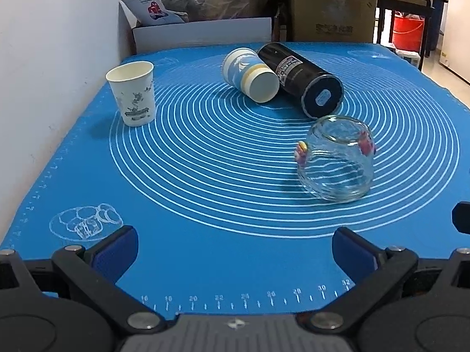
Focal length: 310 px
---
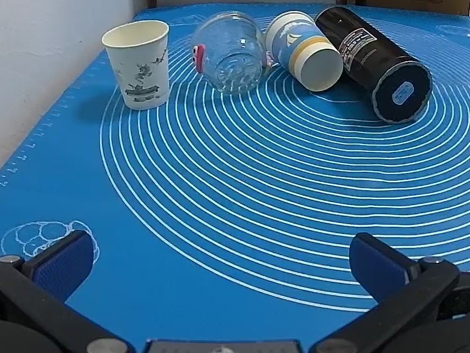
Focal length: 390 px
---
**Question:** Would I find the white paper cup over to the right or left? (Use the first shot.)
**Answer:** left

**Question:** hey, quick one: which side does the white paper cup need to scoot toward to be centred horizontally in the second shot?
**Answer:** right

